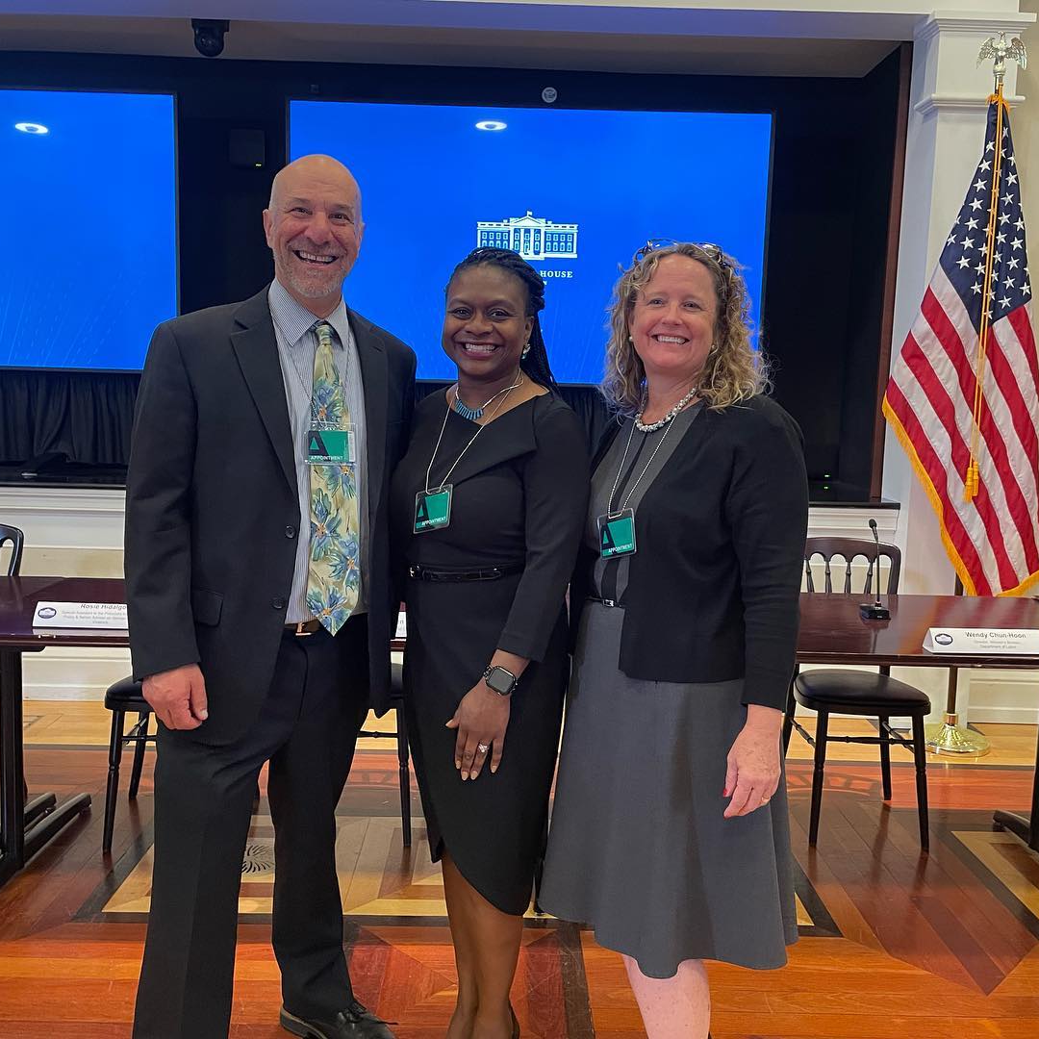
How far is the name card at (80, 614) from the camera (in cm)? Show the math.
Edge pixels: (32, 615), (127, 617)
True size ≈ 24.4 cm
Apparent size = √((127 − 32)² + (617 − 615)²) = 95 px
Focal length ≈ 960 px
Depth = focal length × true size / apparent size = 960 × 24.4 / 95 = 246.6 cm
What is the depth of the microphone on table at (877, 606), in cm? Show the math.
Edge pixels: (869, 520), (882, 619)
True size ≈ 29.5 cm
Apparent size = √((882 − 869)² + (619 − 520)²) = 100 px
Depth = focal length × true size / apparent size = 960 × 29.5 / 100 = 283.2 cm
